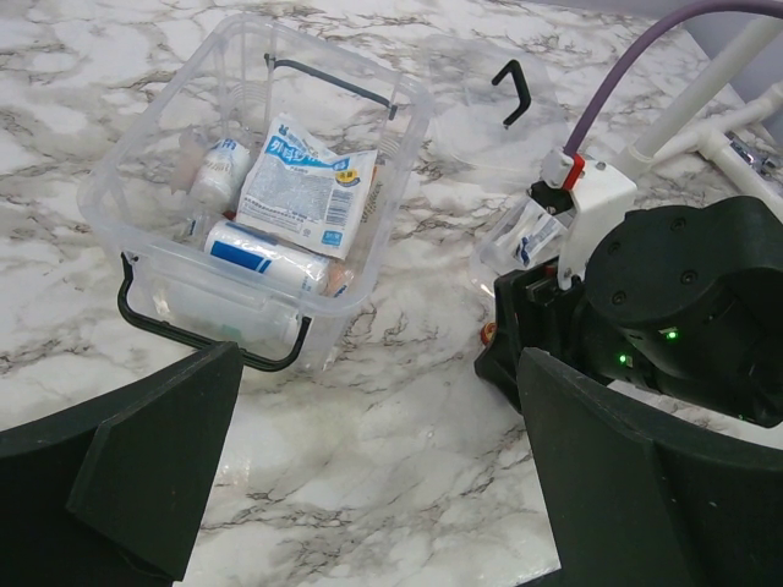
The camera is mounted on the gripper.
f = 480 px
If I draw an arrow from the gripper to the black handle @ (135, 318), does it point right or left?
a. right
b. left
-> b
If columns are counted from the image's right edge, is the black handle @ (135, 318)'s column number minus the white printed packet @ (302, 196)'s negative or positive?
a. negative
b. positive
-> b
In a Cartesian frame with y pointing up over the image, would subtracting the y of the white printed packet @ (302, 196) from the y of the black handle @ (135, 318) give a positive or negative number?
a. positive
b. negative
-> b
